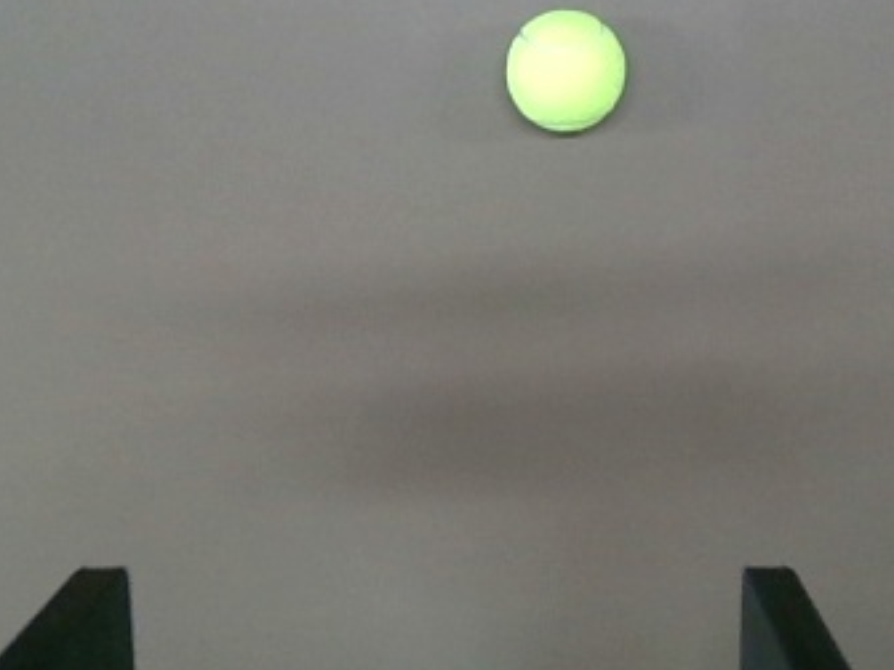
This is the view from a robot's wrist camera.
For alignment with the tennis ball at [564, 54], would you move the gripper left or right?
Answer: right
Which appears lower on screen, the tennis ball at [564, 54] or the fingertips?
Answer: the fingertips
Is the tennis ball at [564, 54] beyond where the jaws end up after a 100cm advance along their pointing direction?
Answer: no
